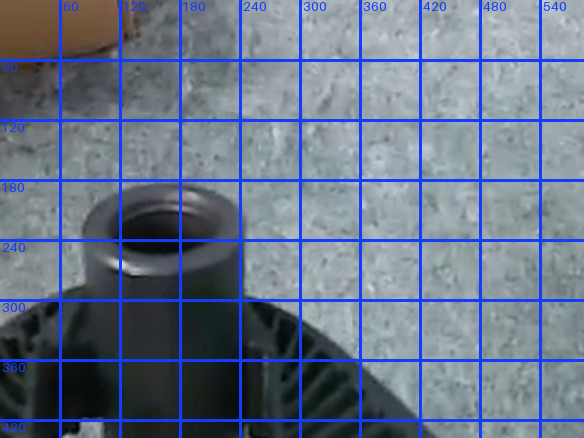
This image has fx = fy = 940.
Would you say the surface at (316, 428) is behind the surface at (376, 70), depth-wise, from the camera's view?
no

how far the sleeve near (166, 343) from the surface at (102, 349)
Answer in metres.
0.009 m

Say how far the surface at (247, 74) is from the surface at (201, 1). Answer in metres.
0.033 m

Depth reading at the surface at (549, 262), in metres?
0.278 m

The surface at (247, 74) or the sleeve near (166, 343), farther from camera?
the surface at (247, 74)

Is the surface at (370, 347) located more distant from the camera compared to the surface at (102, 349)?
yes

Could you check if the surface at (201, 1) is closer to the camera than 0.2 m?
no

